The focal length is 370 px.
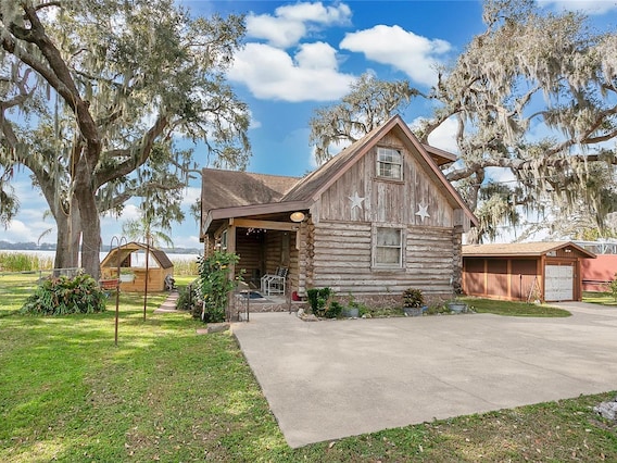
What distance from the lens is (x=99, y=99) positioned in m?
12.8

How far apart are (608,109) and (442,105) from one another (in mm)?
7488

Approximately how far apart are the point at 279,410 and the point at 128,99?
38.3 ft

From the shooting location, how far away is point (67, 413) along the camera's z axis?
3.96 metres

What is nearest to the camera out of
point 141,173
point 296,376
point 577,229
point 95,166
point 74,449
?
point 74,449

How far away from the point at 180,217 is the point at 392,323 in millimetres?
15394

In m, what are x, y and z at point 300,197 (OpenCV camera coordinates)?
(-0.24, -1.01, 10.93)

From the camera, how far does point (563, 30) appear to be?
14.5m

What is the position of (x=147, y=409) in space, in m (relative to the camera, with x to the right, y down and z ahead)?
(-1.76, 1.94, 4.04)

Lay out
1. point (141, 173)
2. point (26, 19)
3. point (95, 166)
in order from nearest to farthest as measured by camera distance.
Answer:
point (26, 19)
point (95, 166)
point (141, 173)

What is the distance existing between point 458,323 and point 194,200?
16728mm

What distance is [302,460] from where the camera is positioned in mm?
3037

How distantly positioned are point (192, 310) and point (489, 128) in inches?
661

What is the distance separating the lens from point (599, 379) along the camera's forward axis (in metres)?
5.12

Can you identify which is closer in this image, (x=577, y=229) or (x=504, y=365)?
(x=504, y=365)

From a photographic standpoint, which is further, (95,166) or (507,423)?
(95,166)

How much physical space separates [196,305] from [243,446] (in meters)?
7.16

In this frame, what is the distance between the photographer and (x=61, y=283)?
35.2ft

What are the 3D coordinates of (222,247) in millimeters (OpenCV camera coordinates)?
(-2719, 495, 11688)

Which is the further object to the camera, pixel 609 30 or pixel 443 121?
pixel 443 121

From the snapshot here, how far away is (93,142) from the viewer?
12.5 meters

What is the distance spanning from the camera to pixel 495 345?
7.07m

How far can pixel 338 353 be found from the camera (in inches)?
246
